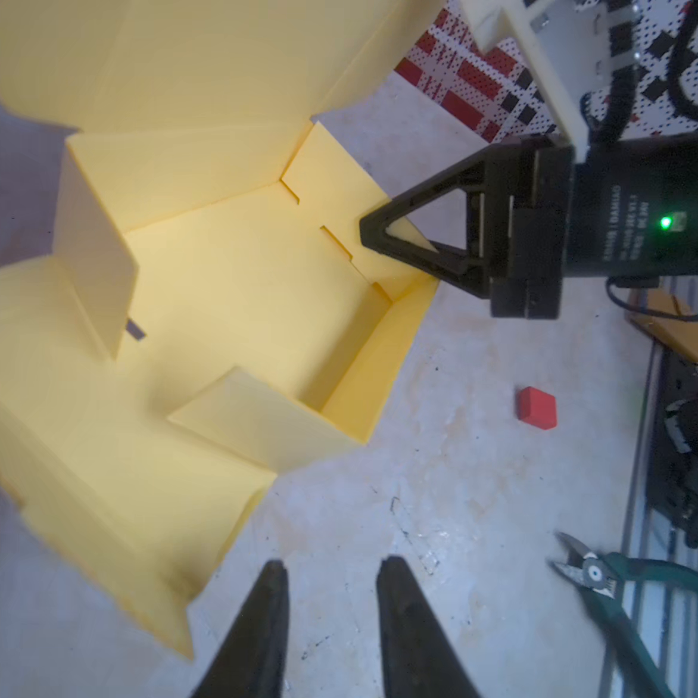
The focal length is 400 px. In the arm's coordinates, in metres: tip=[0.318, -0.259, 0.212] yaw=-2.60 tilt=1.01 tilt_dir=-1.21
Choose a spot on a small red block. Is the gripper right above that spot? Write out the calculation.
Small red block: at (533, 403)
Where the gripper would land: (251, 591)
Error right in the picture ≈ 0.252 m
Error up in the picture ≈ 0.147 m
Picture right, in the arm's axes = (cos(yaw), sin(yaw)) = (cos(-2.60), sin(-2.60)) = (-0.857, -0.516)
Picture up, in the arm's axes = (-sin(yaw), cos(yaw)) = (0.516, -0.857)
Move = error right × picture right + error up × picture up = 0.252 × (-0.857, -0.516) + 0.147 × (0.516, -0.857) = (-0.140, -0.256) m
Goal = tip + move = (0.318, -0.259) + (-0.140, -0.256) = (0.178, -0.515) m
Distance to move = √((-0.140)² + (-0.256)²) = 0.292 m
Lined up (within 0.02 m)? 0.292 ≥ 0.02, so no
